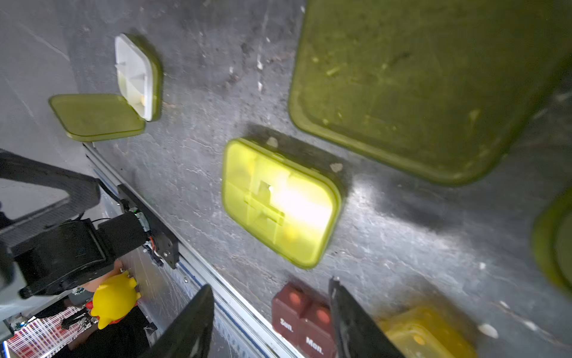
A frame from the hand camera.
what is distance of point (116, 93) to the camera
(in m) about 0.29 meters
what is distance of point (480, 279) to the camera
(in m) about 0.10 meters
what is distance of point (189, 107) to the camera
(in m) about 0.20 meters
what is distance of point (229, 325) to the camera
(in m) about 0.29 meters
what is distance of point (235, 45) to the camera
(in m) about 0.15 meters
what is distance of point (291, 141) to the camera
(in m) about 0.14 meters
